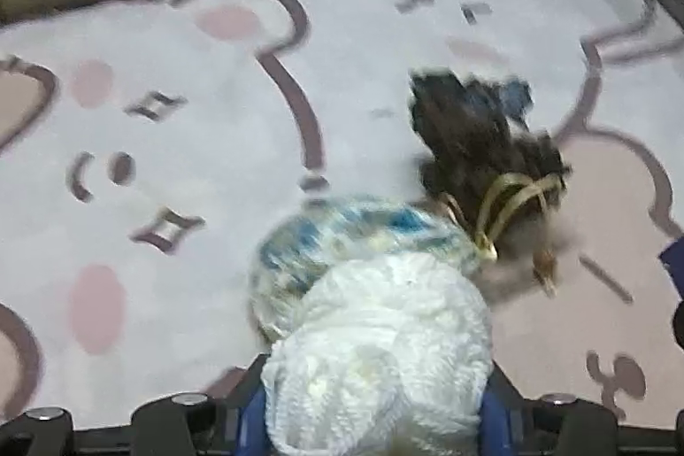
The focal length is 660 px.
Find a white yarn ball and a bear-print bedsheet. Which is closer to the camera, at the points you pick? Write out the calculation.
White yarn ball: pixel (374, 389), depth ≈ 12.5 cm
Bear-print bedsheet: pixel (15, 216), depth ≈ 32.4 cm
Comparison: 12.5 < 32.4
Closer: white yarn ball
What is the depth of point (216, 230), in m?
0.327
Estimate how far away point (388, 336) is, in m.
0.134
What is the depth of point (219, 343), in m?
0.286
